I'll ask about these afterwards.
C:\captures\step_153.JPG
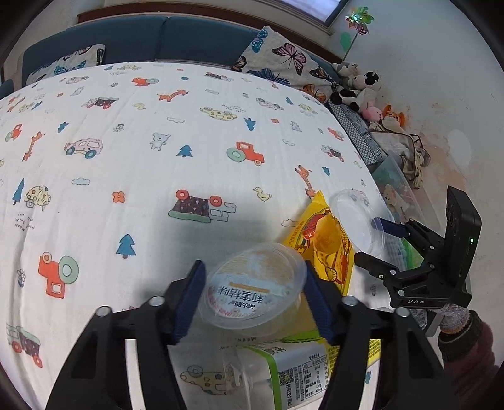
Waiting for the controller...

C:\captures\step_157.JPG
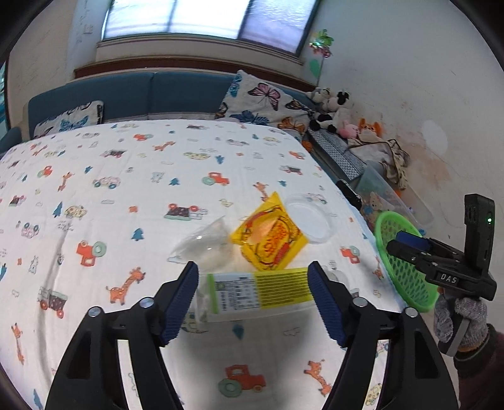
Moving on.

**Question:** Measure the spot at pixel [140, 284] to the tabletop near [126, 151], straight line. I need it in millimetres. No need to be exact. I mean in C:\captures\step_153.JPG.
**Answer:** 127mm.

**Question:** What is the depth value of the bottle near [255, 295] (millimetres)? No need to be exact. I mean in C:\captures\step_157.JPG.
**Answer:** 146mm.

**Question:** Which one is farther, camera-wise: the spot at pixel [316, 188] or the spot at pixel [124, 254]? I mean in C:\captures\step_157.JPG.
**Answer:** The spot at pixel [316, 188].

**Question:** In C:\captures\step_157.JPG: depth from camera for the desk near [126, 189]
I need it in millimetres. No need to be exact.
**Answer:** 247mm.

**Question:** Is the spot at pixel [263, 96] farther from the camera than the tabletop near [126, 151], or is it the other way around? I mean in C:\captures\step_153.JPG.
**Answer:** The spot at pixel [263, 96].

